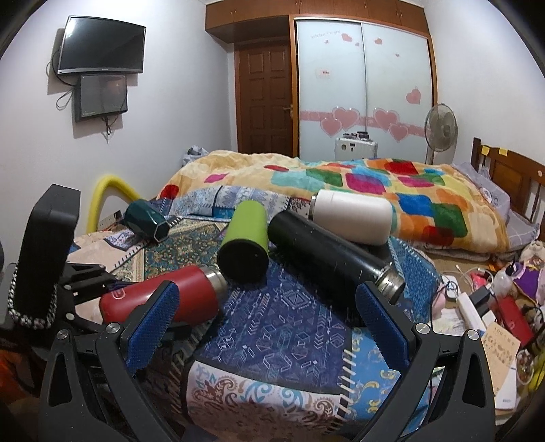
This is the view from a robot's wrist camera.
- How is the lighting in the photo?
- Bright and fairly even.
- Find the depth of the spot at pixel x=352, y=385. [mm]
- 134 millimeters
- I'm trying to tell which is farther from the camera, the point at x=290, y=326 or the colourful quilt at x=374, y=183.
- the colourful quilt
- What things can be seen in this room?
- There is a bed with a patterned cover, a wooden door, a fan, wall-mounted screens, a wardrobe with heart decorations and some clutter on the right.
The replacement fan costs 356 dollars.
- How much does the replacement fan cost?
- The replacement fan costs 356 dollars.
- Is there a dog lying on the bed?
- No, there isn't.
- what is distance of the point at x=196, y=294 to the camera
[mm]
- 172 millimeters
